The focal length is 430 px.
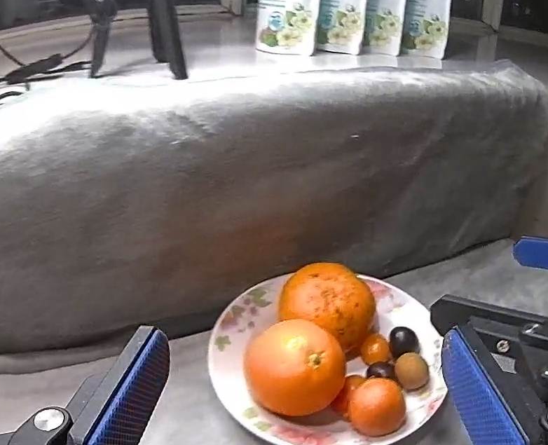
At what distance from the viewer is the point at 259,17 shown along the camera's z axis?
0.476 meters

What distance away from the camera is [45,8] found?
82.9 cm

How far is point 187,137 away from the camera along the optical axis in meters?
0.272

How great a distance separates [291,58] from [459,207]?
240 mm

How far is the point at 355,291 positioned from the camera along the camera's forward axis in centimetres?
31.4

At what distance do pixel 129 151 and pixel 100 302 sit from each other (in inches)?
4.60

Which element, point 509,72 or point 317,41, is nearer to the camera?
point 509,72

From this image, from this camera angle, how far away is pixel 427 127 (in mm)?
350

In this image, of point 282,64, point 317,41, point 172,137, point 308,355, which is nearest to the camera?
point 308,355

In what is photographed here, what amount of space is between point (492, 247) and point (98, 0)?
483mm

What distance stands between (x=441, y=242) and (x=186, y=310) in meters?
0.263

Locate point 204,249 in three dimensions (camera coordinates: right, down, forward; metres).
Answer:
(-0.050, 0.019, 0.311)

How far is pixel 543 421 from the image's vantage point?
0.226 feet

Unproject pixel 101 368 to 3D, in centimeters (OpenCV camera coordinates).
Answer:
(-14.0, 11.8, 31.6)

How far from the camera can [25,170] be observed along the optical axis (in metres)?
0.237

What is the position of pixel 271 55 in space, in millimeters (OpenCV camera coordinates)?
(-5, -190, 466)

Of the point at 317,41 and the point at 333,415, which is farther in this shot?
the point at 317,41

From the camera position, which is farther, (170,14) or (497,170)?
(497,170)

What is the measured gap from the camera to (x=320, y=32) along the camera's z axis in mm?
482

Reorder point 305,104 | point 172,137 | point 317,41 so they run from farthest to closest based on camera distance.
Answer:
1. point 317,41
2. point 305,104
3. point 172,137

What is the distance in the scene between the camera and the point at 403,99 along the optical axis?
0.330 meters

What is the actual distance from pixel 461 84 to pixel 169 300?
31.7cm

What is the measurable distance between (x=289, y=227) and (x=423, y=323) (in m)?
0.135
